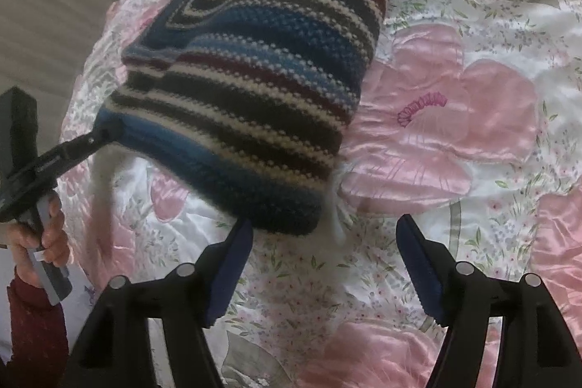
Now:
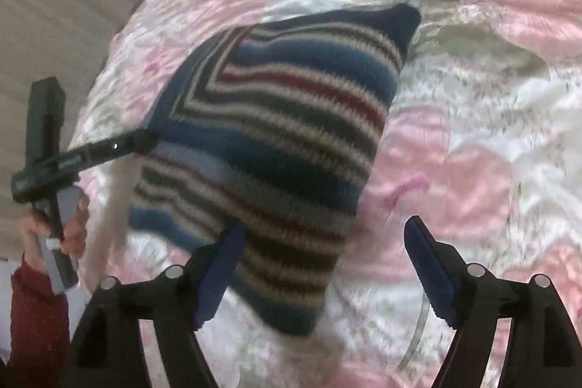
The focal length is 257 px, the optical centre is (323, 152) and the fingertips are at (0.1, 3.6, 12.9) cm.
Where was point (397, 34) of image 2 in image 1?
out of view
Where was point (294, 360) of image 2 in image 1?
[292, 322]
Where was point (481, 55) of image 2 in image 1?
out of view
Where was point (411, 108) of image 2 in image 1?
[420, 26]
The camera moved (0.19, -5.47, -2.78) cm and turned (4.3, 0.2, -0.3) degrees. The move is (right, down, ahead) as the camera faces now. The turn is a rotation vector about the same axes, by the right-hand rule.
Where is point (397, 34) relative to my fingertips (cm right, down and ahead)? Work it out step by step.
In image 1: out of view, so can't triangulate
Depth by eye ≈ 20.3 cm
Right of the camera ≈ 6.5 cm
Down from the camera ≈ -10.5 cm
From the fingertips = (right, down, depth) - fingertips = (6.5, -10.5, 20.3) - (0.1, 3.6, 12.9) = (6.4, -14.1, 7.4) cm
Is that point where the fingertips would close? no
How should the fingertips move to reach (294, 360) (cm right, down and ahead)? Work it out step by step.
In image 1: (292, 322)
Lens distortion: too large to triangulate
Depth by eye ≈ 18.1 cm
Right of the camera ≈ -2.7 cm
Down from the camera ≈ 19.5 cm
From the fingertips = (right, down, depth) - fingertips = (-2.7, 19.5, 18.1) - (0.1, 3.6, 12.9) = (-2.8, 15.9, 5.2) cm
Is that point where the fingertips would close? no
